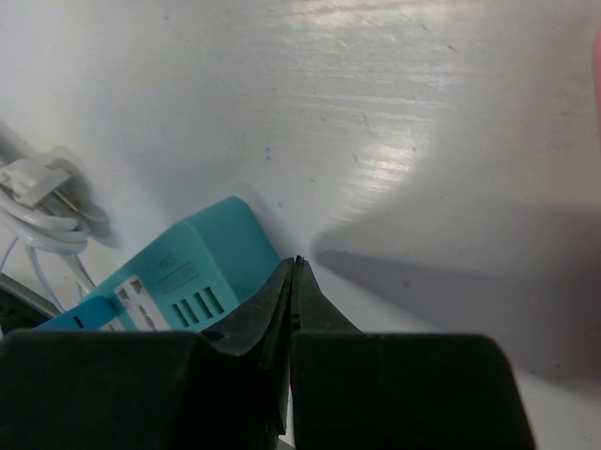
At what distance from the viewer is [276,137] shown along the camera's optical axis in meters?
0.146

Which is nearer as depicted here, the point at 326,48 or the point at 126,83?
the point at 326,48

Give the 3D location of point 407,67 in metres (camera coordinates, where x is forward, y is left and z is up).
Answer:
(0.111, -0.030, 0.047)

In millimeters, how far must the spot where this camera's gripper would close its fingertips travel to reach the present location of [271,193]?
34

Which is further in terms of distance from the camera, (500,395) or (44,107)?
(44,107)

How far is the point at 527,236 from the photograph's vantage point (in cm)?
11.0

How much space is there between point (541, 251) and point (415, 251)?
3.9 cm

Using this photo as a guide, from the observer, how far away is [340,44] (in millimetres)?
120

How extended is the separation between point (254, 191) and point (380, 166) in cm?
6.0

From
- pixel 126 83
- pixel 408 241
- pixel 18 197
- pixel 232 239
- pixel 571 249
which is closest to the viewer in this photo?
pixel 571 249

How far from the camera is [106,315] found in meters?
0.208

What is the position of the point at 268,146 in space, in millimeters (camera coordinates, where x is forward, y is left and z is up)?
(150, 16, 31)

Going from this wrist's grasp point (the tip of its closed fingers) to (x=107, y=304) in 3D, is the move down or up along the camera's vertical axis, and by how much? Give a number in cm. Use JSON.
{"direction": "down", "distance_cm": 2.8}

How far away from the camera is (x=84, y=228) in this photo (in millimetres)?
244

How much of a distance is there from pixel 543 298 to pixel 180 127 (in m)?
0.161

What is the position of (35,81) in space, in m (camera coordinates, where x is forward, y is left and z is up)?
(0.229, 0.171, 0.089)

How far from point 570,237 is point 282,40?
11.2 centimetres

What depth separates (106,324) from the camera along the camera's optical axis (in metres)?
0.215

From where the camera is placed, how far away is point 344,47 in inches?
4.69

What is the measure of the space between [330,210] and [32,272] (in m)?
0.362

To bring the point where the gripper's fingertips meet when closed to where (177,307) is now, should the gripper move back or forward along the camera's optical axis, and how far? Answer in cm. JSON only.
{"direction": "forward", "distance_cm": 2.7}

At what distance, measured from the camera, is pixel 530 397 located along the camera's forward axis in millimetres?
128

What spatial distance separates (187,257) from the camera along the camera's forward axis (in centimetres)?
15.5

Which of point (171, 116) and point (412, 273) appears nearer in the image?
point (412, 273)

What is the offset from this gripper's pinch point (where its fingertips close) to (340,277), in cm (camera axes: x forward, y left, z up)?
(0.6, -1.9, -0.5)

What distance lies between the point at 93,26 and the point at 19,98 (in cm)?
11.2

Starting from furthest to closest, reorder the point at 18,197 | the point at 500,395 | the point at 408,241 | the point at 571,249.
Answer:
the point at 18,197, the point at 408,241, the point at 571,249, the point at 500,395
